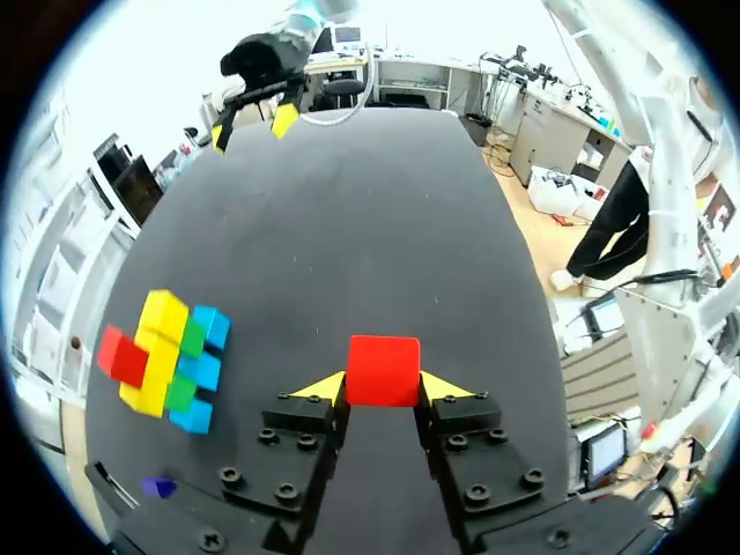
From the lens, the spot at [539, 221] is about 55.2 in away.
From the lens, the red cube located at [384, 370] is about 3.7 in away.
From the lens, the spot at [468, 128] is about 70.5 in away.
From the lens, the spot at [422, 337] is about 8.2 in away.
From the lens, the spot at [420, 289] is about 9.2 in away.
From the lens, the spot at [559, 165] is about 52.3 in away.
